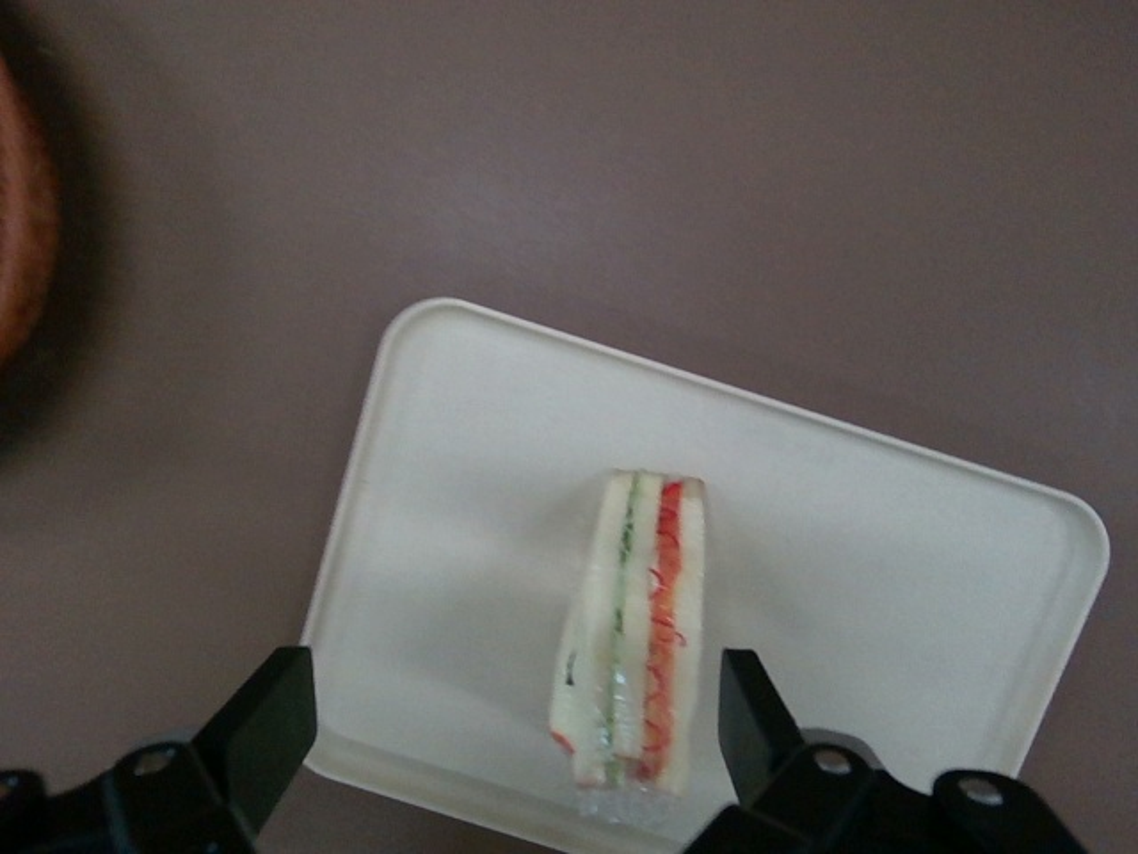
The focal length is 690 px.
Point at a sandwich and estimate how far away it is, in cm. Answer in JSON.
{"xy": [637, 660], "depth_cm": 30.0}
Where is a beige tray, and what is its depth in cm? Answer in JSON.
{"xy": [854, 554], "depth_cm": 35.5}
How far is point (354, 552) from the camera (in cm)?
36.6
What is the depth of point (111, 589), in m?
0.38
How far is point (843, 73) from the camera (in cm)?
32.8
